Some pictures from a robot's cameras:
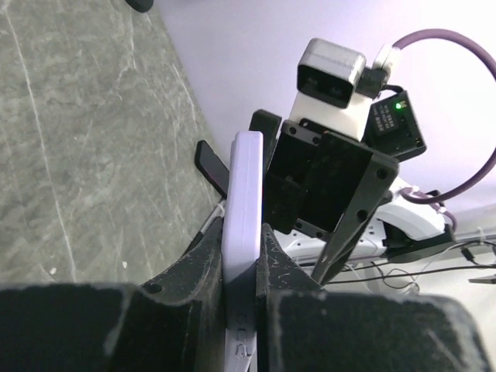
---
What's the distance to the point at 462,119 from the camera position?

About 0.740m.

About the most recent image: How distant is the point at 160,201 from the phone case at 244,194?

About 0.478m.

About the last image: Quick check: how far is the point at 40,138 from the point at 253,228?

About 0.384m.

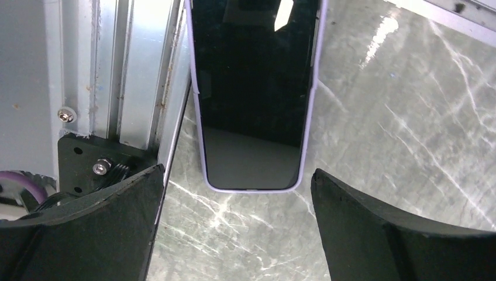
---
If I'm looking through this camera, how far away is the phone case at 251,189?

About 0.200m.

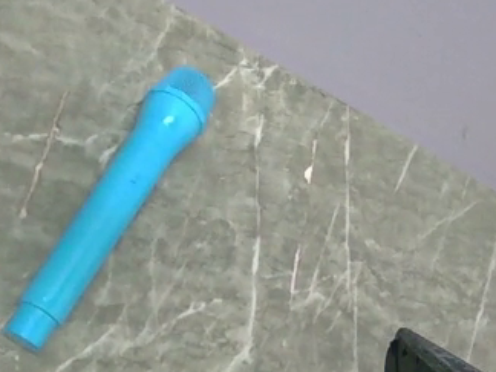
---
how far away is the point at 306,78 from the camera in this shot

About 0.629m.

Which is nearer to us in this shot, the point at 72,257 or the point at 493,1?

The point at 72,257.

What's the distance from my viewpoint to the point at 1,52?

About 0.465m.

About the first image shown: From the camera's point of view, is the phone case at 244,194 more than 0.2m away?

No.

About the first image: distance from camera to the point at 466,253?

About 0.682m.

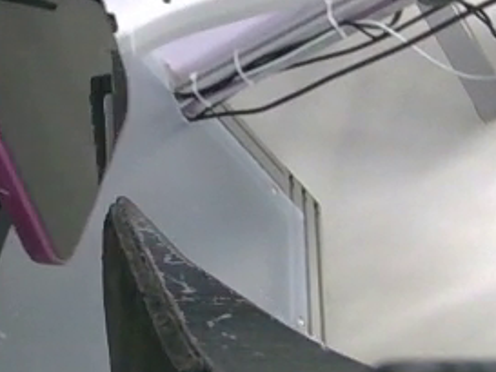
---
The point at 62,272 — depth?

About 0.585m.

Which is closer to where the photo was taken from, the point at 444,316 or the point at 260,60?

The point at 260,60.

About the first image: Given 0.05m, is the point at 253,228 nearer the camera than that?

No.

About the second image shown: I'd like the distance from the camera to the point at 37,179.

About 0.206m.

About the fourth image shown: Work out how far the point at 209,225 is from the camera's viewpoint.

About 0.820m.

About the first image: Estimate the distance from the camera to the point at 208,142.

About 0.790m.

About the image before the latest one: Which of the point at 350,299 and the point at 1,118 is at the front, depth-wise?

The point at 1,118.

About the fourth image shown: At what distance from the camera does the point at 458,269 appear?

About 1.418m.

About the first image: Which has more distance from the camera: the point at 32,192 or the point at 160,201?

The point at 160,201.

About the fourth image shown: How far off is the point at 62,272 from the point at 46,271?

About 0.018m.

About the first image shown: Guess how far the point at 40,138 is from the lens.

About 0.399m.

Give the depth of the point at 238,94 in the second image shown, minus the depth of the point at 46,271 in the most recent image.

-0.409m.

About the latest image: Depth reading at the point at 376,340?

About 1.593m.

